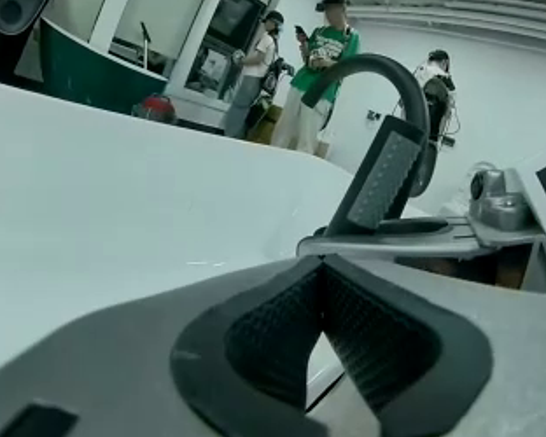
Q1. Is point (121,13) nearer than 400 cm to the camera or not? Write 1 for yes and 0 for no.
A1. 1

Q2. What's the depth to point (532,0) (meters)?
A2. around 1.181 m

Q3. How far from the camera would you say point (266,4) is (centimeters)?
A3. around 278.5 cm

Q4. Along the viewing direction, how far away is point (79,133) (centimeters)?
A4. around 58.3 cm

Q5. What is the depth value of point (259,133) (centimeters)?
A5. around 274.0 cm

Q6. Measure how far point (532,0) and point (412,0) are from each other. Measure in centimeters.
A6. around 170.6 cm

